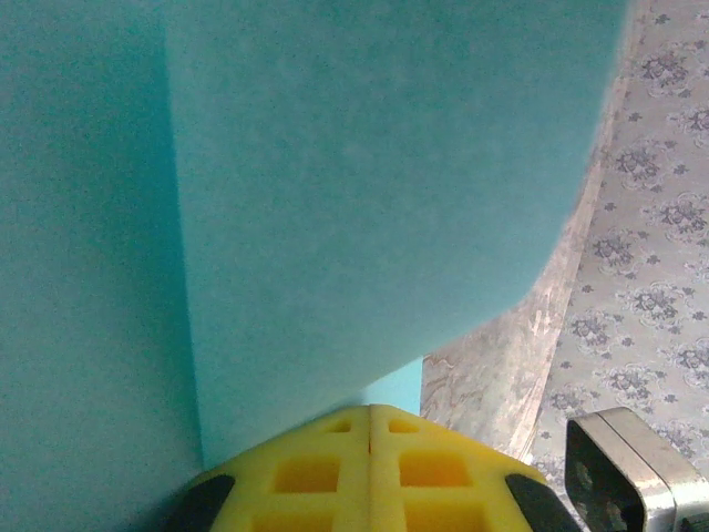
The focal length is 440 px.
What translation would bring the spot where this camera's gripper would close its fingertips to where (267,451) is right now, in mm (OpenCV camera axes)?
(-16, -5, -22)

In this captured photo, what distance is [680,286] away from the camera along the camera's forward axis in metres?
0.545

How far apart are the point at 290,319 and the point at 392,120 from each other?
1.33 inches

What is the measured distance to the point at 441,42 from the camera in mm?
65

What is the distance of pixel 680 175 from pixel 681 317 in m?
0.179

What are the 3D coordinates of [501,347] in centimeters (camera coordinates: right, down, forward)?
(7.7, 4.4, 23.8)

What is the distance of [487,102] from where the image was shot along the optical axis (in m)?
0.076

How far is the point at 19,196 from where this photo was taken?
3.7 cm

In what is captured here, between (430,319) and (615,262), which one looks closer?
(430,319)

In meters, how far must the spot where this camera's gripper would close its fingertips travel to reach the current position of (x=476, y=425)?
0.167

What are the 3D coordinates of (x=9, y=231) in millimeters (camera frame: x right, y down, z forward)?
(-30, -3, 37)

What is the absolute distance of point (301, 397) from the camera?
7.5cm

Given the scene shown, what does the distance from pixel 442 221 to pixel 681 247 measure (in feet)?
1.980

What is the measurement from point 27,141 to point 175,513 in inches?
1.84

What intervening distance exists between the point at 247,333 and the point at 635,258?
0.635m

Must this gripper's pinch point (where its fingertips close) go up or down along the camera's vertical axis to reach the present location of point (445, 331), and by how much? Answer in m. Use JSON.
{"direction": "up", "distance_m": 0.021}

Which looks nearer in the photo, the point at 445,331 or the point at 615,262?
the point at 445,331

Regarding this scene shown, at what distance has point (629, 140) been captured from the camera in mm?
558

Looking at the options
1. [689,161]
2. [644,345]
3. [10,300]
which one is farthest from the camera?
[644,345]

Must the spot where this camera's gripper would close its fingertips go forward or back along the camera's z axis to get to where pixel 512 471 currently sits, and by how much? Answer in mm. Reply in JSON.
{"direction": "back", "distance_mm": 30}

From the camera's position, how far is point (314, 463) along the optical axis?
71 millimetres

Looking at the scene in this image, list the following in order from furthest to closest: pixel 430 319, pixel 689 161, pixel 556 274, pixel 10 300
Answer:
pixel 689 161, pixel 556 274, pixel 430 319, pixel 10 300

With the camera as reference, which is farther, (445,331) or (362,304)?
(445,331)

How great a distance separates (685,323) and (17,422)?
67.7 centimetres

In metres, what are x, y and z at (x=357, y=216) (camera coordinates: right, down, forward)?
(0.000, -0.008, 0.067)

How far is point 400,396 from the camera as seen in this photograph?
0.106 metres

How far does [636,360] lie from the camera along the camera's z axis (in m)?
0.581
